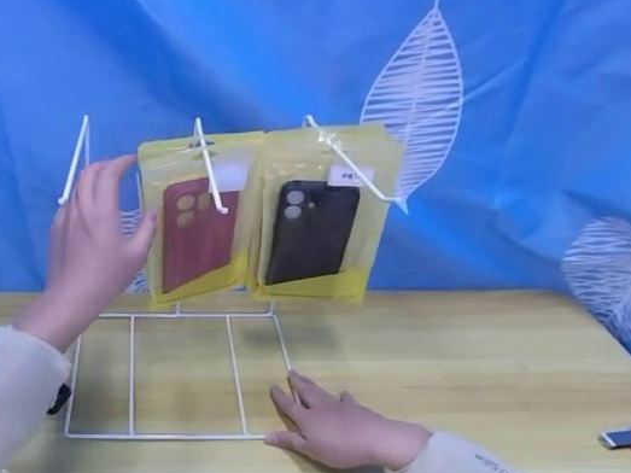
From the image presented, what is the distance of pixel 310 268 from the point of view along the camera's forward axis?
0.629m

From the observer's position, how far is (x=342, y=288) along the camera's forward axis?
0.643 meters

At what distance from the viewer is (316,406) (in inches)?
22.53

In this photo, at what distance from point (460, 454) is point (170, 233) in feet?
1.056

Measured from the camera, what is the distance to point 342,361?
0.697m

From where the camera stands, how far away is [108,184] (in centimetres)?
41.4

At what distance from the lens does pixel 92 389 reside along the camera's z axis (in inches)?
22.76

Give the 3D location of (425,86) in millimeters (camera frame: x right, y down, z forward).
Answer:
(110, -175, 701)

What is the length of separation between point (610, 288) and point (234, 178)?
22.43 inches

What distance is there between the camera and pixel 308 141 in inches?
21.50

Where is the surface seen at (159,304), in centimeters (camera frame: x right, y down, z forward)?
(-16.5, 7.9, 59.4)

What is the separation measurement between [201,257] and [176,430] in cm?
20.4

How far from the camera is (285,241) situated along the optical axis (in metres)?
0.606

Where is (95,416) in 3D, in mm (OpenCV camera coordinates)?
(-226, 210, 543)

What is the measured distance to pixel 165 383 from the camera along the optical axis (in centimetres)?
60.7

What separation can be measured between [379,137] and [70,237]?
317mm
